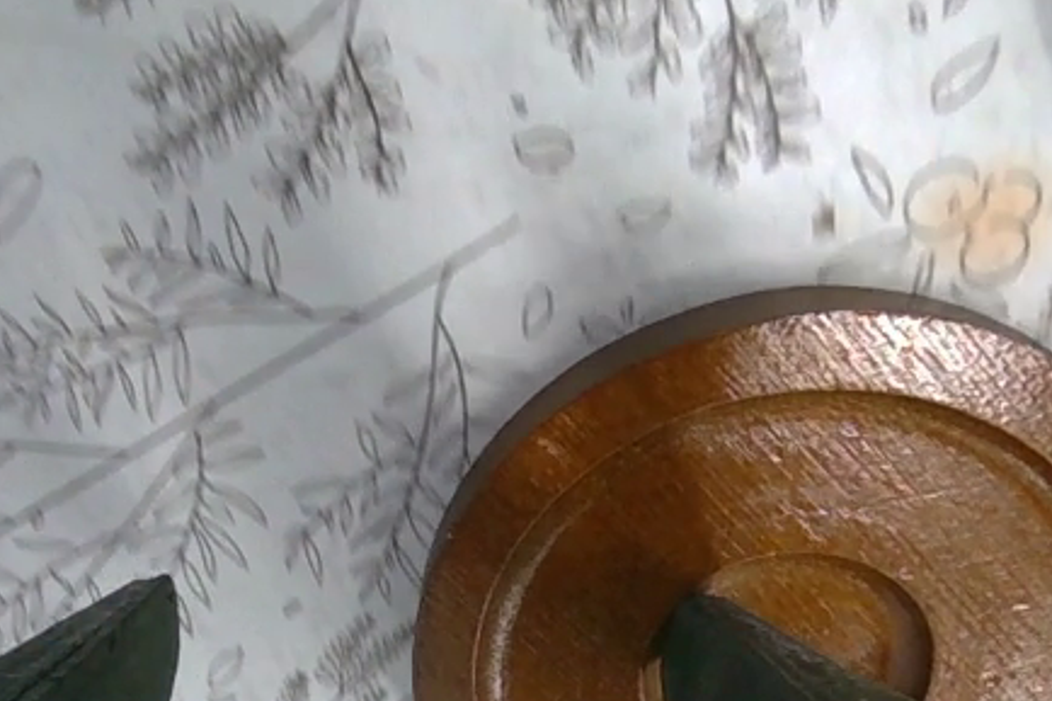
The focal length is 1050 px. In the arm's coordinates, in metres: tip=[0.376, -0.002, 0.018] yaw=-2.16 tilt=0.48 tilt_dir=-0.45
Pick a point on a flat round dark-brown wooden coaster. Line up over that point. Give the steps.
Flat round dark-brown wooden coaster: at (956, 505)
Going straight down, the gripper lands at: (421, 622)
Error right in the picture ~ 0.070 m
Error up in the picture ~ 0.021 m
Picture right, in the arm's axes = (cos(yaw), sin(yaw)) = (cos(-2.16), sin(-2.16)) = (-0.556, -0.831)
Picture up, in the arm's axes = (-sin(yaw), cos(yaw)) = (0.831, -0.556)
Move = error right * picture right + error up * picture up = 0.070 * (-0.556, -0.831) + 0.021 * (0.831, -0.556) = (-0.021, -0.070) m
New position = tip + move = (0.376, -0.002) + (-0.021, -0.070) = (0.355, -0.072) m
Distance to move = sqrt((-0.021)**2 + (-0.070)**2) = 0.073 m
Lined up before the move (within 0.02 m)? 0.073 >= 0.02, so no
